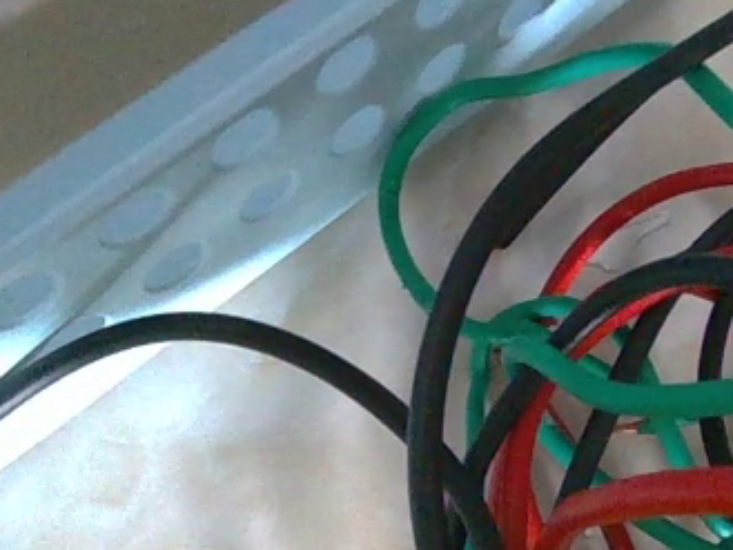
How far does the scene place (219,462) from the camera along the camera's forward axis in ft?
0.421

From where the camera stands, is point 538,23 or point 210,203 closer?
point 210,203

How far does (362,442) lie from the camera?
0.127 metres

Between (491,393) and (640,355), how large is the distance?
1.10 inches

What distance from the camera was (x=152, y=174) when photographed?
0.092 metres

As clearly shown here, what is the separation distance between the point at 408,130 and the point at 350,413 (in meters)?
0.042

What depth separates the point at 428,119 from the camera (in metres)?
0.127

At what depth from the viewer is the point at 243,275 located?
131 millimetres

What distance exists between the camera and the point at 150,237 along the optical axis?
0.103 m

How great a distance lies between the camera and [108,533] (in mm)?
126

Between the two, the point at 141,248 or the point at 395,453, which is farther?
the point at 395,453

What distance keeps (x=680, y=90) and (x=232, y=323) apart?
0.086 meters

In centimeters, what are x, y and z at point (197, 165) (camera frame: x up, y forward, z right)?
(1.2, 9.7, -1.8)

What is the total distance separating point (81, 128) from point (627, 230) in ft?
0.302

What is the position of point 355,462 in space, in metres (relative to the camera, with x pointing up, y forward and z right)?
(-0.027, 0.126, -0.001)

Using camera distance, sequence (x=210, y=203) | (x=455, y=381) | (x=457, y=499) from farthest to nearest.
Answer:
(x=455, y=381), (x=210, y=203), (x=457, y=499)

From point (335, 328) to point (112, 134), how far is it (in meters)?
0.057

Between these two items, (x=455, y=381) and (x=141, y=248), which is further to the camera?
(x=455, y=381)

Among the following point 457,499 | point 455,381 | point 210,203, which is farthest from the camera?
point 455,381

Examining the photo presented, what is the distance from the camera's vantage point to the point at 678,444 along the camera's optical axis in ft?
0.368

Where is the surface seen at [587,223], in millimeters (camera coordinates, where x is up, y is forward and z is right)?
(8, 136, 35)

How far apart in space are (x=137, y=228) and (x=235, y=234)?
20mm

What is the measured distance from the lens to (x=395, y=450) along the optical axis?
0.126 metres
